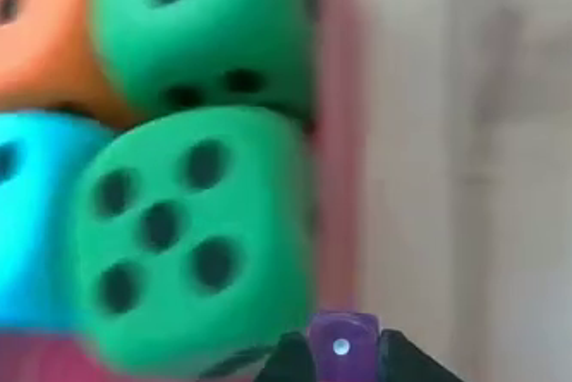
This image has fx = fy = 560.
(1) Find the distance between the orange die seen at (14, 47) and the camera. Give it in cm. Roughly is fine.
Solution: 22 cm.
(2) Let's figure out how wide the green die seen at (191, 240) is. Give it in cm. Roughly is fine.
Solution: 8 cm.
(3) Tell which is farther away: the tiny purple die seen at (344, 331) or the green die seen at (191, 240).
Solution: The green die.
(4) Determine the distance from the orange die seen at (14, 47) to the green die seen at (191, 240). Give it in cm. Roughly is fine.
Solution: 13 cm.
